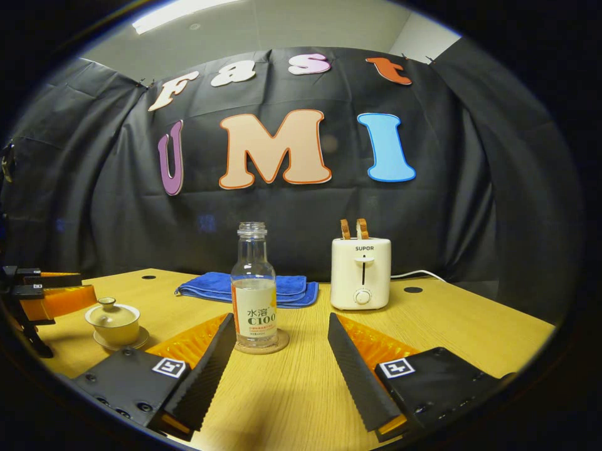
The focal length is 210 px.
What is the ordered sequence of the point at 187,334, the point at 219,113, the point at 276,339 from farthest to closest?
the point at 219,113, the point at 276,339, the point at 187,334

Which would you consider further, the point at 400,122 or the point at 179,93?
the point at 179,93

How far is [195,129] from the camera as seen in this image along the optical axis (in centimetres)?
65.6

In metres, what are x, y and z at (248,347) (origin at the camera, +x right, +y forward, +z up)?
(-0.068, 0.218, -0.189)

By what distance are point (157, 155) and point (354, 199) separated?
841 millimetres

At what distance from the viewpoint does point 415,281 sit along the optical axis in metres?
0.532

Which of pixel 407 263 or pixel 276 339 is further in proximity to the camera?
pixel 407 263

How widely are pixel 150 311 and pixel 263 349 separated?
0.277m

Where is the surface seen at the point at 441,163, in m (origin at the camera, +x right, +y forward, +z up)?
(0.502, 0.551, 0.253)

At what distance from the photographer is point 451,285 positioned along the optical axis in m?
0.442

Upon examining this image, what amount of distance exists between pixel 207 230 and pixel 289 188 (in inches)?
13.10

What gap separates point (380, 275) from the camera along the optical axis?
1.159ft

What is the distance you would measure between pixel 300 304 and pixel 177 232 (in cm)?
56.5

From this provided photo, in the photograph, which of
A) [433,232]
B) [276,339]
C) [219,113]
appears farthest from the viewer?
[219,113]

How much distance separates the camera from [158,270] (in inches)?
26.07

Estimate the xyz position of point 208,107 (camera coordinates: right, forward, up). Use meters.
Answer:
(-0.387, 0.658, 0.590)

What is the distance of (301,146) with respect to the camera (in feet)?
2.017

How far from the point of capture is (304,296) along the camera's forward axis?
439mm

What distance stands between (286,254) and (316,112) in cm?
57.1

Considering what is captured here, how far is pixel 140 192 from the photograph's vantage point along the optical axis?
68.1 centimetres

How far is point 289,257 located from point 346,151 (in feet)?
1.407

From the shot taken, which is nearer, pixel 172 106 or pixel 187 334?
pixel 187 334

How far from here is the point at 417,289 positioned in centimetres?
46.0
